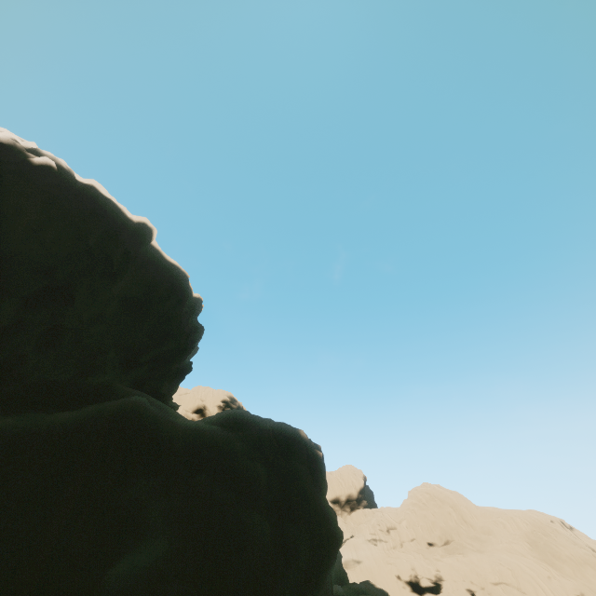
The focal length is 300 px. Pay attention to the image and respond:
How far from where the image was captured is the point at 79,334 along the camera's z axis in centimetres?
2288

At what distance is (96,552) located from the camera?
1513 cm

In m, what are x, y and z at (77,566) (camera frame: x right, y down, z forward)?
(-10.57, 12.90, 14.30)

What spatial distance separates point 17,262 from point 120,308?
9282 millimetres

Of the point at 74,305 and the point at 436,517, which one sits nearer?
the point at 74,305

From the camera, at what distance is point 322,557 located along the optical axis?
17.2 meters

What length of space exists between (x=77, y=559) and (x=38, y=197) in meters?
23.0

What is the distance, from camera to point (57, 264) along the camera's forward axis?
2277cm

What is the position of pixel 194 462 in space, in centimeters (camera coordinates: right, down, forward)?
(-690, 1092, 1980)

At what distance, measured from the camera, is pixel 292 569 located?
52.2 feet

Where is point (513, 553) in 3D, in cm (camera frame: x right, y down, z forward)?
(3595, 4262, 4969)

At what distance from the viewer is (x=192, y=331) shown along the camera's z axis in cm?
3809

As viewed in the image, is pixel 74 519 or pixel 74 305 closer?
pixel 74 519

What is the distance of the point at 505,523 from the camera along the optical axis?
5519cm

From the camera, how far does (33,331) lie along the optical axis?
832 inches

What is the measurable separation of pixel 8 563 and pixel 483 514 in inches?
2932

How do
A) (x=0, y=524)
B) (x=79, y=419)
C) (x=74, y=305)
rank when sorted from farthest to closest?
1. (x=74, y=305)
2. (x=79, y=419)
3. (x=0, y=524)

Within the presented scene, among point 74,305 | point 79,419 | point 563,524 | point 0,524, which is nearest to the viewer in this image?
point 0,524

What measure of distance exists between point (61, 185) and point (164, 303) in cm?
1431

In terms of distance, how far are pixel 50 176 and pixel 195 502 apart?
25624mm

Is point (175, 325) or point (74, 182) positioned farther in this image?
point (175, 325)

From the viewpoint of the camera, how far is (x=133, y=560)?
1448 cm

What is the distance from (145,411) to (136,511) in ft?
20.3
